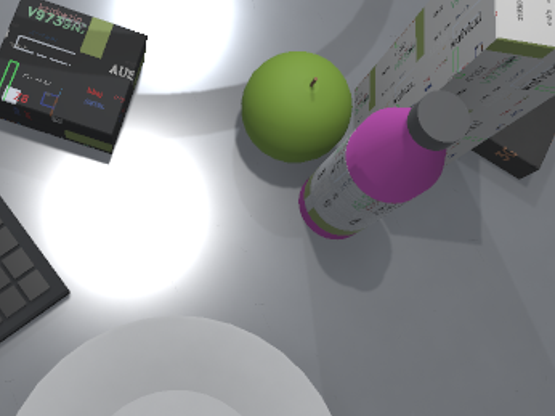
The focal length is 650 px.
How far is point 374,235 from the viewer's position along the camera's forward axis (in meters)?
0.530

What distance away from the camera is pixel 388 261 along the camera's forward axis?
52.7cm

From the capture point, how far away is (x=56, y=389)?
0.424 metres

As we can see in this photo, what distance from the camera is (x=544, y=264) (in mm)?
561
